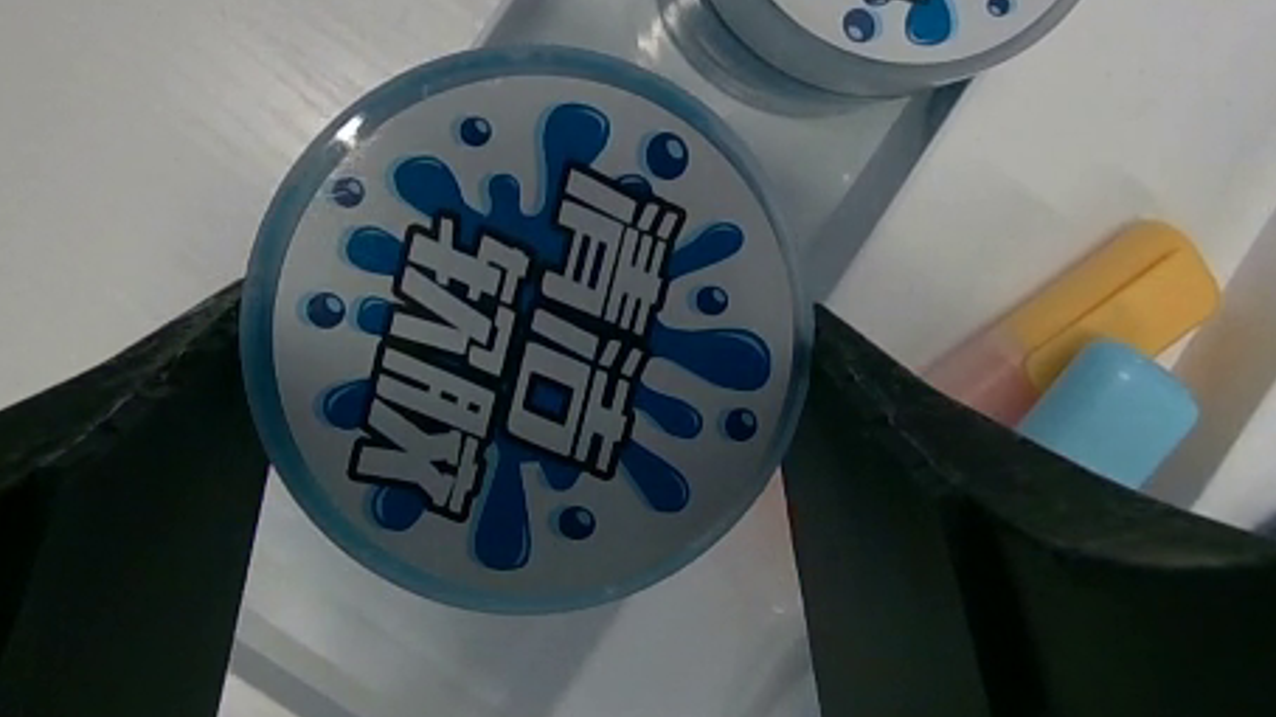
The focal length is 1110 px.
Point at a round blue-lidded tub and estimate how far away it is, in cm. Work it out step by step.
Pixel: (526, 313)
Endpoints: (407, 73), (636, 589)
Apparent size = sqrt((636 - 407)^2 + (589 - 73)^2) = 565 px
Actual size: about 6.1 cm
Depth = focal length * actual size / apparent size = 1110 * 6.1 / 565 = 12.0 cm
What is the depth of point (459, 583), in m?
0.117
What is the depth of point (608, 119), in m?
0.120
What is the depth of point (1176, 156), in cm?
23.4
